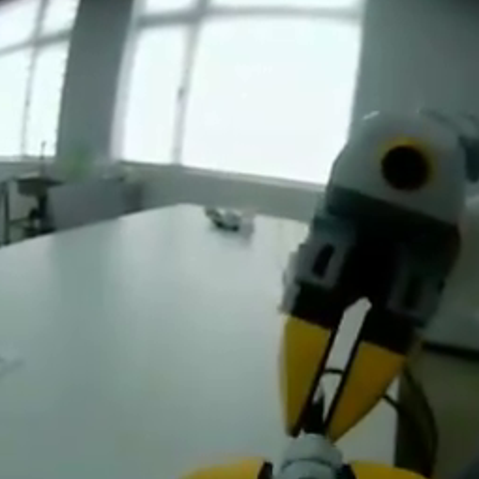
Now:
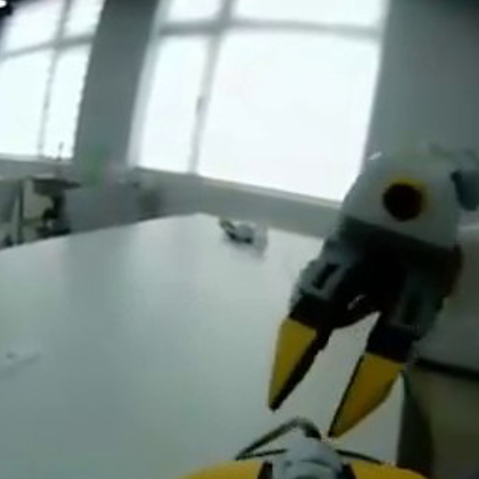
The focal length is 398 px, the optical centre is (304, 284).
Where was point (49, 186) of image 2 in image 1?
[34, 186]
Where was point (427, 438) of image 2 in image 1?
[430, 422]
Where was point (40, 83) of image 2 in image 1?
[20, 82]
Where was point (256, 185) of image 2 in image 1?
[241, 172]
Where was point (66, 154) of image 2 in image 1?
[49, 152]
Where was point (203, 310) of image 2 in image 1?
[191, 302]
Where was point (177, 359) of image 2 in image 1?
[166, 354]
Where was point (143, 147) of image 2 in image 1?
[125, 140]
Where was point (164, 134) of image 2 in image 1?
[146, 126]
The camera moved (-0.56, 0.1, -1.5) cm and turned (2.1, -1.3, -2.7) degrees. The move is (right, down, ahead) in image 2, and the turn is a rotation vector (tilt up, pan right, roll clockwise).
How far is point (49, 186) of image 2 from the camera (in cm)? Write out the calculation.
Same point in image 1: (34, 186)
Lens distortion: too large to triangulate
Estimated depth ≈ 249.0 cm
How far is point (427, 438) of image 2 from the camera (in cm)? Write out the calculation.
Same point in image 1: (430, 422)
Lens distortion: too large to triangulate
Estimated depth ≈ 177.2 cm
